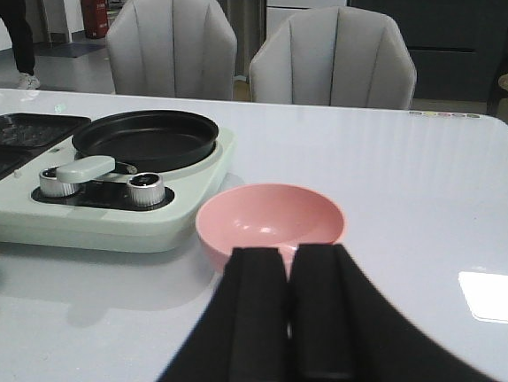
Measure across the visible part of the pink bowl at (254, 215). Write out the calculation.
Physical size ≈ 12.9 cm
Edge pixels: (197, 229), (344, 224)
Apparent size = √((344 - 197)² + (229 - 224)²) = 147 px
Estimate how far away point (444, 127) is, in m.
0.806
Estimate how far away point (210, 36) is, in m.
1.725
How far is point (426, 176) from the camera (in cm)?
61.3
